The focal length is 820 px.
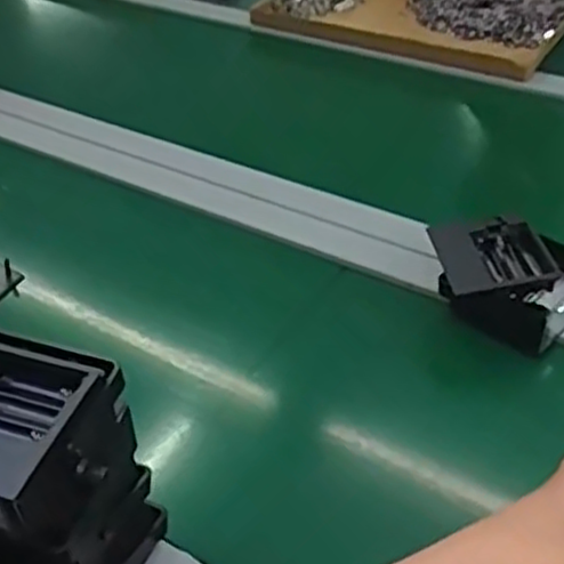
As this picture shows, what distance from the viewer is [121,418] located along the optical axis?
438 mm

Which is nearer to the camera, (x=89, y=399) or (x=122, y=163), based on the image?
(x=89, y=399)

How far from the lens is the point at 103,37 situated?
1.246 metres

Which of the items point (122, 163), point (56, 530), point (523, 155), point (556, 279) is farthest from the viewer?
point (523, 155)

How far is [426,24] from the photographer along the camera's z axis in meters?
1.122

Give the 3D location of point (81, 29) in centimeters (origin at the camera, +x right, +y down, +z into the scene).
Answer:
(-31.5, -39.7, 125.9)

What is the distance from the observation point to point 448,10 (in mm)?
1141

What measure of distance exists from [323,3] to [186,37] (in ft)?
0.670

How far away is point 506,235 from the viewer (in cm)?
66.1

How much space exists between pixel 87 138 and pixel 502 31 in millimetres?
562

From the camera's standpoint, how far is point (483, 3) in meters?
1.144

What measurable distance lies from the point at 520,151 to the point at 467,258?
0.599 m

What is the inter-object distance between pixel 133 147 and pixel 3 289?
21.7 cm

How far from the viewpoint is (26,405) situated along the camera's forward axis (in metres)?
0.419

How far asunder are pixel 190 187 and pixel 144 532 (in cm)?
43.1

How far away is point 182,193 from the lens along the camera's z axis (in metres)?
0.849

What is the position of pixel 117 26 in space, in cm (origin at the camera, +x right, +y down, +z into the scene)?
(-25.6, -39.6, 124.9)

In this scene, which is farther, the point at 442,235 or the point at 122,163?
the point at 122,163

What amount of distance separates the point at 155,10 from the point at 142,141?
0.472m

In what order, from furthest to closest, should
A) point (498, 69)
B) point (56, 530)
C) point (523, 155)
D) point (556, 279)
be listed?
1. point (523, 155)
2. point (498, 69)
3. point (556, 279)
4. point (56, 530)

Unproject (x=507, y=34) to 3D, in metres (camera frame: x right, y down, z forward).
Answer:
(0.290, -0.319, 1.074)

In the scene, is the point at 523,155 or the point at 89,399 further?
the point at 523,155

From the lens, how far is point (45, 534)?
1.244 feet
